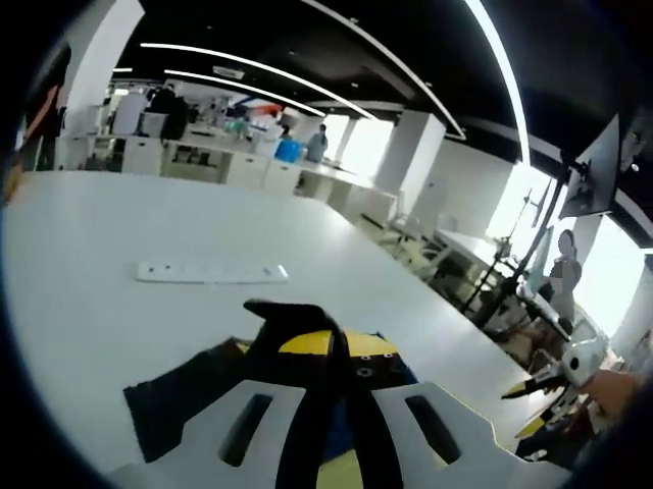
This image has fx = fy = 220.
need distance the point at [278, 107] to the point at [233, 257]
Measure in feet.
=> 21.1 feet.
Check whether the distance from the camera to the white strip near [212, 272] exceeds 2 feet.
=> No.
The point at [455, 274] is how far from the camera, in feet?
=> 7.5 feet.
